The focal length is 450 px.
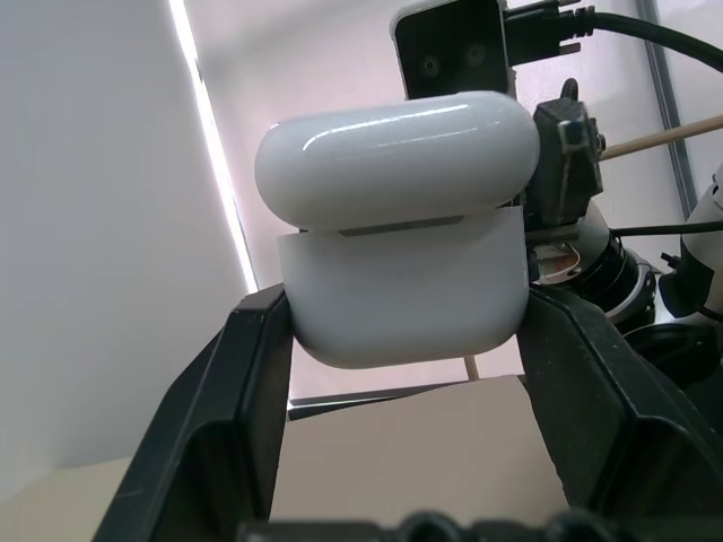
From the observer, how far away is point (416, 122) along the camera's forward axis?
7.4 cm

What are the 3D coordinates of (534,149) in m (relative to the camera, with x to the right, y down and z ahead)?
(0.031, -0.022, 0.079)

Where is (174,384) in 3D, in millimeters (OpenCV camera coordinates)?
(-28, 16, 66)

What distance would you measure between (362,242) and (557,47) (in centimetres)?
14.4

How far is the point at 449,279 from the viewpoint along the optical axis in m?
0.087

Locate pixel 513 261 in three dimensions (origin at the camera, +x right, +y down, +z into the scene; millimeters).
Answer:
(30, -3, 87)

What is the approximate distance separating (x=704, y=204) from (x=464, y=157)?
0.274m

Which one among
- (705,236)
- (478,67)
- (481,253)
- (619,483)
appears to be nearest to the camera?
(619,483)

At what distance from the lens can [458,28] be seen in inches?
6.50

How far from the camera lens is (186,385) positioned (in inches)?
2.56

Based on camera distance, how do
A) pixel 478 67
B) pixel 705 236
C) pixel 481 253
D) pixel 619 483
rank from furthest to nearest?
1. pixel 705 236
2. pixel 478 67
3. pixel 481 253
4. pixel 619 483

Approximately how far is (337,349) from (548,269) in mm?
221

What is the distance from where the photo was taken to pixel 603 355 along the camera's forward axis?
0.217 ft

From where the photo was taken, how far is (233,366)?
6.8cm

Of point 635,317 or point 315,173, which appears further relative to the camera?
point 635,317

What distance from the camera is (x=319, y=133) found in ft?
0.246

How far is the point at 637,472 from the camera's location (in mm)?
62

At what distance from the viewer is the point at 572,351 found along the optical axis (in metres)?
0.072

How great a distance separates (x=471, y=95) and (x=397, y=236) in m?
0.028

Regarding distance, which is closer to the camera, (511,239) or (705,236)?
(511,239)

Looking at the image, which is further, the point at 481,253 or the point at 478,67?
the point at 478,67

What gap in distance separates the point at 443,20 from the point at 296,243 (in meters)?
0.126
